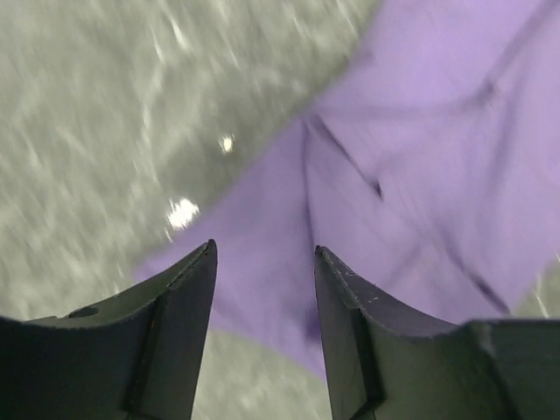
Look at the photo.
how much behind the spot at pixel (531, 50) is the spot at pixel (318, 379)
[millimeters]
The extra depth of the spot at pixel (318, 379) over the spot at pixel (531, 50) is 44 mm.
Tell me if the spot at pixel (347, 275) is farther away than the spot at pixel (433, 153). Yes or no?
no
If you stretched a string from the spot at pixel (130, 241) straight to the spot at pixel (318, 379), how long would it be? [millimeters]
The Euclidean distance from the spot at pixel (130, 241) to the spot at pixel (318, 379) measures 181 mm.
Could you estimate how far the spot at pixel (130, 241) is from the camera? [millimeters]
Looking through the camera, the spot at pixel (130, 241) is about 234 mm away.
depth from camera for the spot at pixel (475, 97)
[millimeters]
Relative to the camera, the spot at pixel (475, 97) sits at a depth of 233 mm.
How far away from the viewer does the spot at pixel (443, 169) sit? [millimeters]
The estimated depth of the spot at pixel (443, 169) from the camera is 243 mm.
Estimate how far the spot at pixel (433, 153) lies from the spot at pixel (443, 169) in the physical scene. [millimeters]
The spot at pixel (443, 169) and the spot at pixel (433, 153) are 14 mm apart.
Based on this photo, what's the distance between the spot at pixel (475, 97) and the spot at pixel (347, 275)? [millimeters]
The 3D distance between the spot at pixel (475, 97) and the spot at pixel (347, 275) comes to 197 mm.
